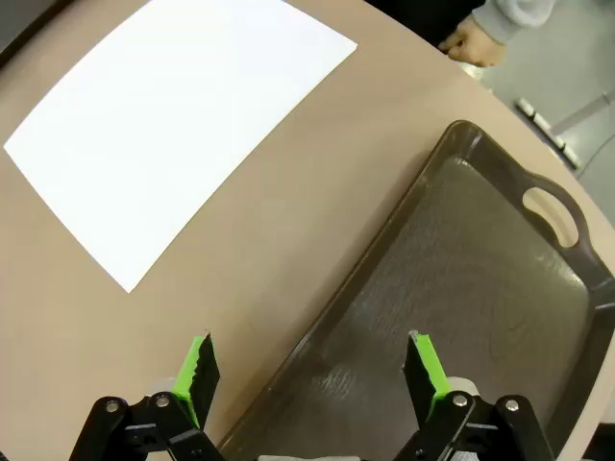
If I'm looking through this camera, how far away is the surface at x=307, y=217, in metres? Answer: 0.262 metres
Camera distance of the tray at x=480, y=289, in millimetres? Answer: 266 millimetres
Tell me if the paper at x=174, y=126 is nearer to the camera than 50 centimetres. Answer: yes
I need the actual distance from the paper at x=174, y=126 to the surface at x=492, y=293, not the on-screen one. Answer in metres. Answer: 0.301 metres
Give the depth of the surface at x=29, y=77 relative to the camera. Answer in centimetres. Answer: 24.8 centimetres
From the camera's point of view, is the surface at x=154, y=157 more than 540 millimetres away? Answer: no
